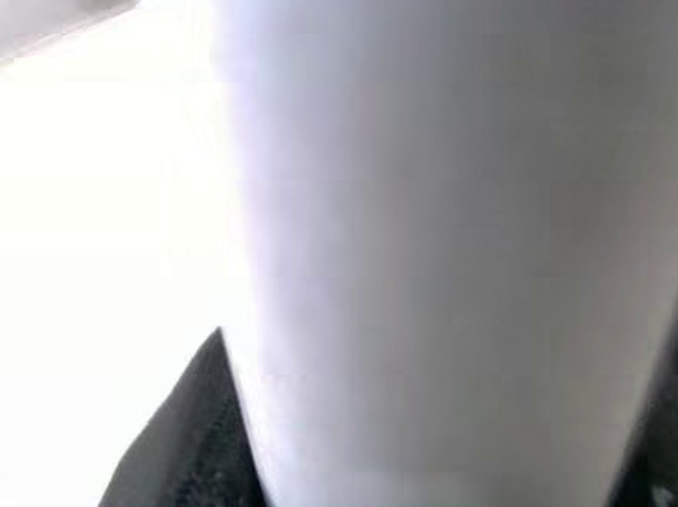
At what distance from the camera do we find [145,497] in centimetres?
5.9

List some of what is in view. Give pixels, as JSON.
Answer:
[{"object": "leg", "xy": [477, 191]}]

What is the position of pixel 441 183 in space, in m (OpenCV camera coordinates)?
(0.007, -0.005, 0.044)

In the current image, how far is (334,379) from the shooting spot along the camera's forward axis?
0.168ft

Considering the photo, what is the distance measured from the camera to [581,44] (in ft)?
0.131

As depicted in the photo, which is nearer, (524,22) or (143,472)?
(524,22)

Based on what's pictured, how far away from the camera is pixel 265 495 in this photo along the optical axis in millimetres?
65

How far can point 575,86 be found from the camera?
41 mm

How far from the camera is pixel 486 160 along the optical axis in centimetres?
4.3

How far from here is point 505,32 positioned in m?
0.039

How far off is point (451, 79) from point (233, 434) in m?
0.041

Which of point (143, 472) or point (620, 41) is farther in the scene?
point (143, 472)

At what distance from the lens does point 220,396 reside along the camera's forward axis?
66 mm

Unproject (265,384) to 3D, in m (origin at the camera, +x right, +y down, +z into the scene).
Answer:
(-0.006, 0.012, 0.055)
